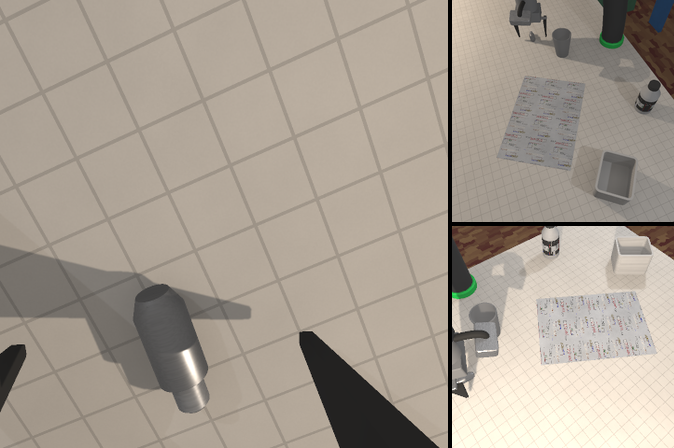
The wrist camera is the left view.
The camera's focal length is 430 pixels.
(1) Can you tell how far the spot at (x=356, y=343) is from the camera?
a) 10.2 centimetres b) 17.4 centimetres
Solution: b)
(2) Which one is less deep in the scene, the spot at (x=119, y=423) or the plug near (x=172, y=346)?
a) the plug near (x=172, y=346) b) the spot at (x=119, y=423)
Solution: a)
(3) What depth would a depth sensor at the camera report for the spot at (x=10, y=333)?
a) 15.9 centimetres b) 7.3 centimetres
Solution: a)
(4) How far away from the viewer does the spot at (x=410, y=145) sit?
a) 15.4 centimetres b) 7.1 centimetres
Solution: a)
(5) Say the depth of the spot at (x=100, y=209).
a) 14.9 centimetres b) 42.1 centimetres c) 25.1 centimetres d) 8.9 centimetres
Solution: a)
(6) How far are the spot at (x=119, y=198) and the plug near (x=172, y=346) from each other?
a) 9.9 centimetres b) 5.4 centimetres
Solution: b)
(7) Depth to the spot at (x=434, y=136), please.
a) 15.4 centimetres b) 32.8 centimetres c) 7.2 centimetres d) 3.4 centimetres
Solution: a)
